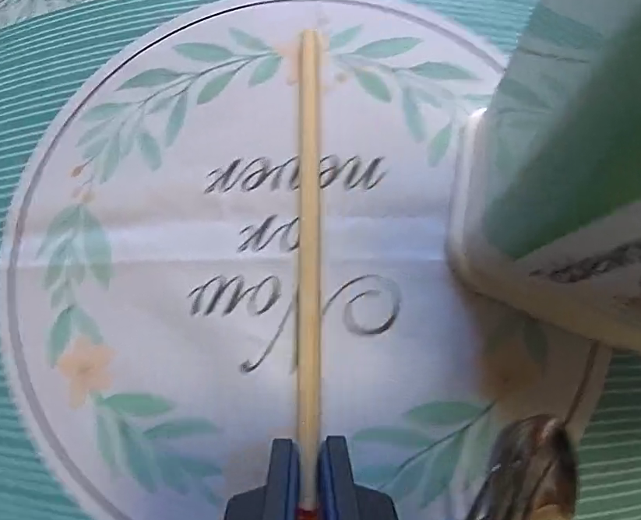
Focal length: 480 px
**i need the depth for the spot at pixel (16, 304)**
Around 13.8 centimeters.

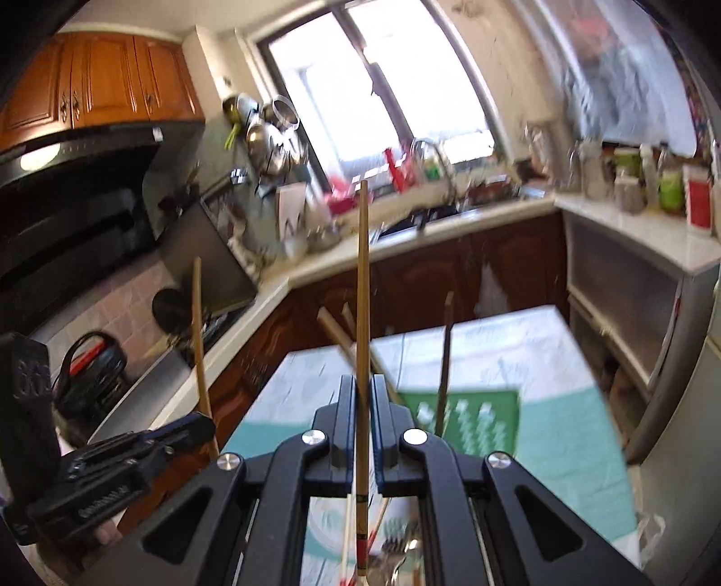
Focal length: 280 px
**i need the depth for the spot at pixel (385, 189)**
Around 141.8 centimeters.

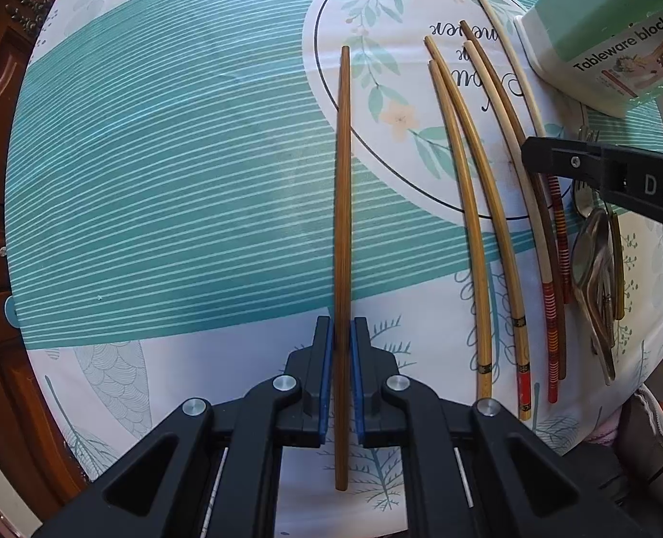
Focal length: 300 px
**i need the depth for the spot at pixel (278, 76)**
Around 12.0 centimeters.

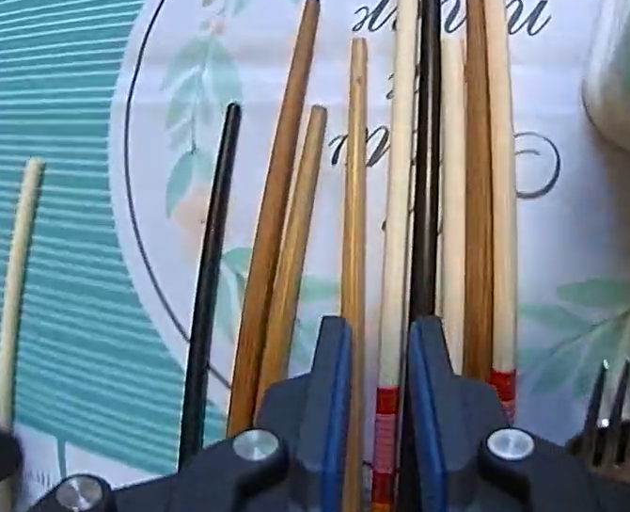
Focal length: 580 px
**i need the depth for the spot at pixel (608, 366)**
Around 12.8 centimeters.

